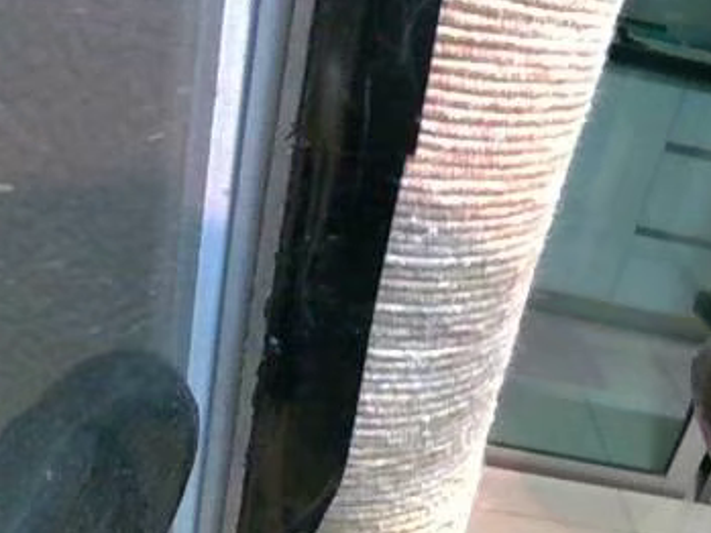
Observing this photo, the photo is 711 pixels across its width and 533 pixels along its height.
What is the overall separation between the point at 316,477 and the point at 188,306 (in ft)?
0.095

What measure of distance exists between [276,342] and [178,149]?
0.087 ft

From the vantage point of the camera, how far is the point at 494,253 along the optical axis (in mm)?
104

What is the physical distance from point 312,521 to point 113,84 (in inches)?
2.52

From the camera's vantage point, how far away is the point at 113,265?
106 mm

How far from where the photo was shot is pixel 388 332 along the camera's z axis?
0.340 feet

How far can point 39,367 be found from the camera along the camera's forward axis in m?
0.109

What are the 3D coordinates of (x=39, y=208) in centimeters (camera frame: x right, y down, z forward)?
(-3.8, -0.7, 10.2)

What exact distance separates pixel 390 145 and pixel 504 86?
15 millimetres

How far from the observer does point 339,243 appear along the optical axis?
0.101 m

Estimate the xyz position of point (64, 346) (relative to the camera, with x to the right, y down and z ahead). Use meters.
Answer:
(-0.038, 0.011, 0.109)

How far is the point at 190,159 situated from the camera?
0.327 ft

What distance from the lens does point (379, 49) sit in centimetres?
9.0

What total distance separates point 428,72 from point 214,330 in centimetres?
4.3

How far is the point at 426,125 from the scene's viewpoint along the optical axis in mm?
96

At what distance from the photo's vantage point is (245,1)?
91 millimetres

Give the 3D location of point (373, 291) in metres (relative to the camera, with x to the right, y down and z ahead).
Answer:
(0.002, 0.003, 0.104)

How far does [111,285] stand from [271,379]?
0.024m
